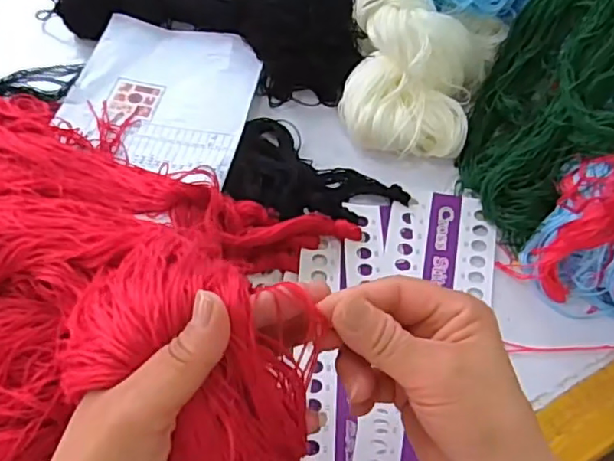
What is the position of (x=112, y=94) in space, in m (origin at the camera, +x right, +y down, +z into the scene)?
(-0.163, -0.115, 0.499)

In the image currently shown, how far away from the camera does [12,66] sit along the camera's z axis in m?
0.55

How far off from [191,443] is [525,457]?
0.13 meters

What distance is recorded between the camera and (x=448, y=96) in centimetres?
48.5

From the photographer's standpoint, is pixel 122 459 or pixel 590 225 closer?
pixel 122 459

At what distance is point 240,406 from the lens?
0.24 metres

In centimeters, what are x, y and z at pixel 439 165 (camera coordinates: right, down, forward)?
(11.3, -5.5, 48.3)

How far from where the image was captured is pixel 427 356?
23.3cm

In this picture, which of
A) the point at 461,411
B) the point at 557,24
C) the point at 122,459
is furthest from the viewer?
the point at 557,24

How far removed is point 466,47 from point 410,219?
0.15 meters

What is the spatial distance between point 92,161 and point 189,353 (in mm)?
278

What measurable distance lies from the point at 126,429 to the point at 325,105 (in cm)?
36.8

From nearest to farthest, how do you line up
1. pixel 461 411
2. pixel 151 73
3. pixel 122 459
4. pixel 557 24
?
pixel 122 459
pixel 461 411
pixel 557 24
pixel 151 73

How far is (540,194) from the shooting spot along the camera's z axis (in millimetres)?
434

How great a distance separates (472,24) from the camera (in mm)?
484

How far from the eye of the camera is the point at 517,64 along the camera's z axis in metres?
0.46

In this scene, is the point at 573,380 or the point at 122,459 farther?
the point at 573,380

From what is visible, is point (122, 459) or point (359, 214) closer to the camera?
point (122, 459)

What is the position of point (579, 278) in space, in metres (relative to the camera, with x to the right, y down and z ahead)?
(0.205, 0.036, 0.420)

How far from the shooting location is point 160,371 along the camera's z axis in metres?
0.22

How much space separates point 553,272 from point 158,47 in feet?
1.27

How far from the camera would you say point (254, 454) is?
0.787 feet

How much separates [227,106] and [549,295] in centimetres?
30.0
